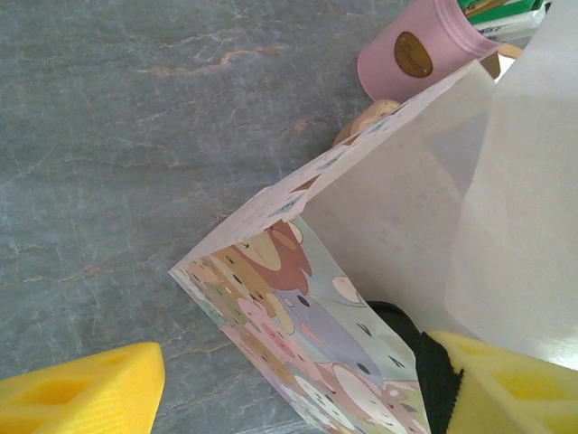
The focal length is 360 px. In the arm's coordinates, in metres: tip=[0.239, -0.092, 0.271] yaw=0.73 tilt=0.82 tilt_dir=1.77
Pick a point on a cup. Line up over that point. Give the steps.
Cup: pixel (432, 40)
Going straight down, the gripper lands at: (155, 317)
Error right in the image ≈ 0.252 m
Error up in the image ≈ 0.288 m
Image right, in the arm's axes = (cos(yaw), sin(yaw)) = (cos(0.73), sin(0.73)) = (0.745, 0.667)
Image up, in the arm's axes = (-sin(yaw), cos(yaw)) = (-0.667, 0.745)
Move = error right × image right + error up × image up = 0.252 × (0.745, 0.667) + 0.288 × (-0.667, 0.745) = (-0.004, 0.383) m
Target = tip + move = (0.239, -0.092) + (-0.004, 0.383) = (0.235, 0.291) m
Length of the move = √((-0.004)² + 0.383²) = 0.383 m
Lined up already (within 0.02 m)? 0.383 ≥ 0.02, so no
